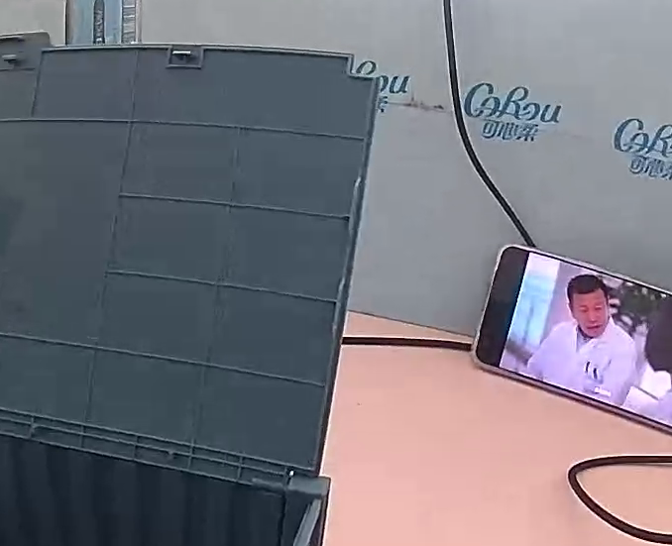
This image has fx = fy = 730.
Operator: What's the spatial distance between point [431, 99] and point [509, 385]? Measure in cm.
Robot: 17.1
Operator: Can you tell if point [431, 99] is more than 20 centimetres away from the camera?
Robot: yes
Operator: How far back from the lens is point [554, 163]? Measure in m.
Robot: 0.421
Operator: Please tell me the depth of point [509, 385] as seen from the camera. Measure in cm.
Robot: 42.0
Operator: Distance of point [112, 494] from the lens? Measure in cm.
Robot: 17.6
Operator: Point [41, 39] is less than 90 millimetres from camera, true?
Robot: no
